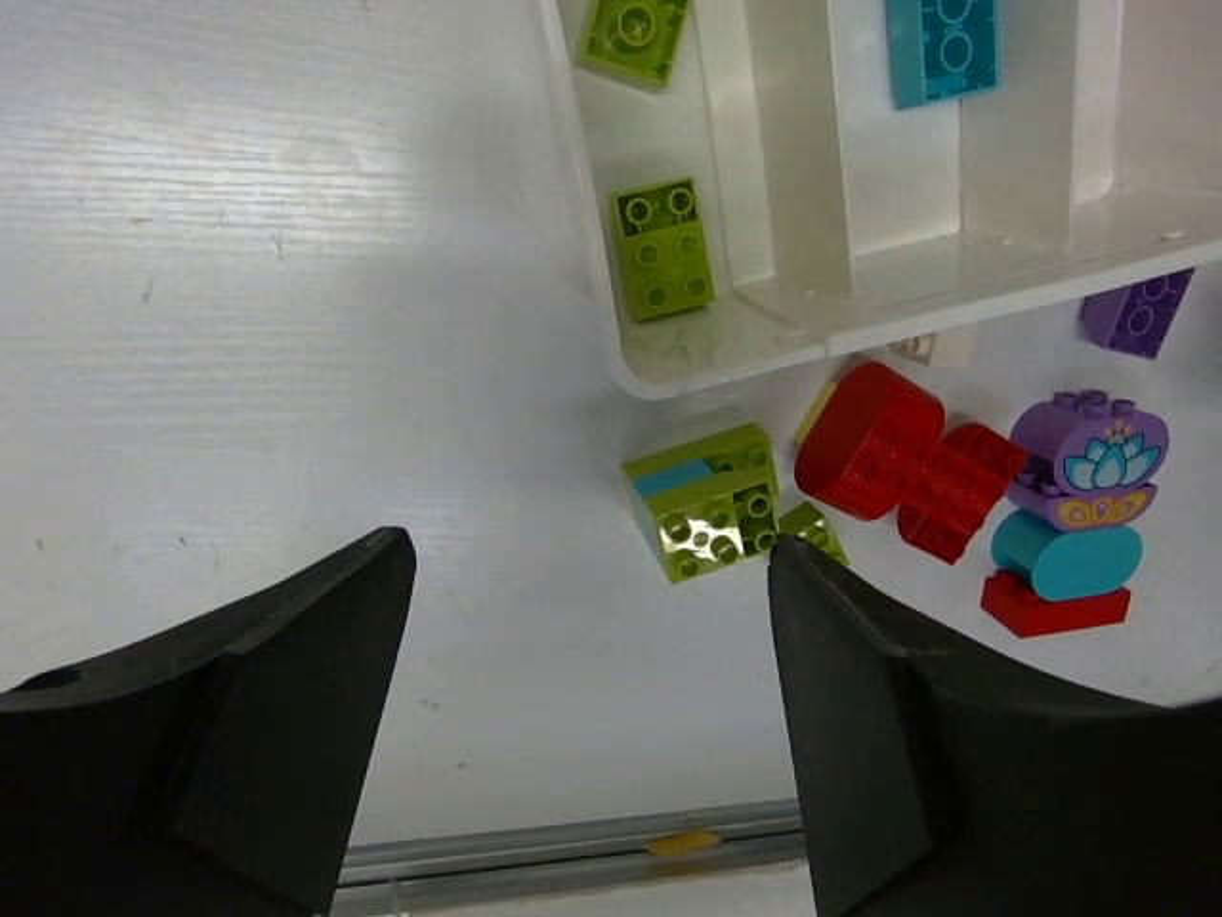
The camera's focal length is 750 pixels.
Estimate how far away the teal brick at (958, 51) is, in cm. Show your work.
Actual size ≈ 4.0 cm
Endpoints: (888, 55), (1001, 50)
Size in pixels = √((1001 - 888)² + (55 - 50)²) = 113 px
Distance from the camera = focal length · actual size / size in pixels = 750 · 4.0 / 113 = 26.5 cm
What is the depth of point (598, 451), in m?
0.33
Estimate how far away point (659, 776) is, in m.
0.40
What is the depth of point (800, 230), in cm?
28.1
